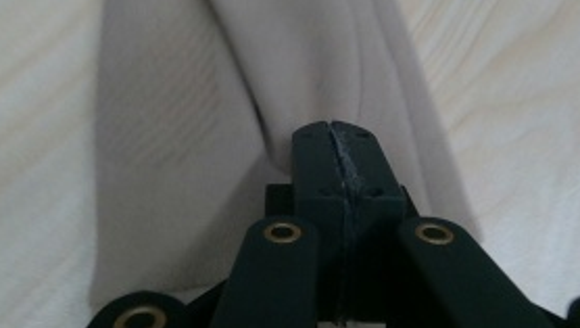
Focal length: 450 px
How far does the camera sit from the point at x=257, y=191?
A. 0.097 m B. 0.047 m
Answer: A
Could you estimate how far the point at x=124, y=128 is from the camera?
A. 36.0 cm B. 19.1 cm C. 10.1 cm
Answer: C
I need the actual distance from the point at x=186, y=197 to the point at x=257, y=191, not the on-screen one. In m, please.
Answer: 0.015 m
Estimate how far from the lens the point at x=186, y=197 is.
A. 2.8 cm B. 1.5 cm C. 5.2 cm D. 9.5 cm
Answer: D
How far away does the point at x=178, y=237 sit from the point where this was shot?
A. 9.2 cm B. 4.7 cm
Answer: A
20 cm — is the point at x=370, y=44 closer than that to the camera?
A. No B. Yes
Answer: B
